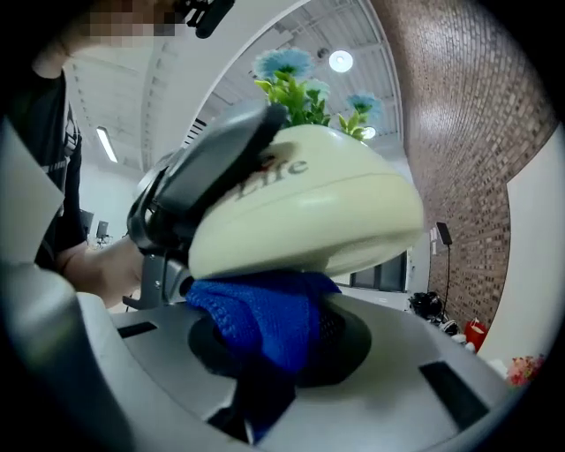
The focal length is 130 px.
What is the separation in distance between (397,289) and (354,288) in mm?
1502

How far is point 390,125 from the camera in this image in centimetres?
360.8

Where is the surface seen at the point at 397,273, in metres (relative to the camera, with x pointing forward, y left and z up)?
(3.430, -3.808, -1.684)

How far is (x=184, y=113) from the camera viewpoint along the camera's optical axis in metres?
1.028

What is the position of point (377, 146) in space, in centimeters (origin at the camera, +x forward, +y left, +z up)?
(438.5, -392.5, 311.8)

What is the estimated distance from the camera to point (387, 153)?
410.4cm

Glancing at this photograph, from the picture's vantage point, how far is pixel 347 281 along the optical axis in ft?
14.391

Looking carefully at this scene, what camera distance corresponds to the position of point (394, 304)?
243.8cm

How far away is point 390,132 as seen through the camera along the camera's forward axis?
3914 mm

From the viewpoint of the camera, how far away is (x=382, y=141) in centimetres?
423.8

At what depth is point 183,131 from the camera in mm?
1277

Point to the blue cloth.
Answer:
(265, 313)
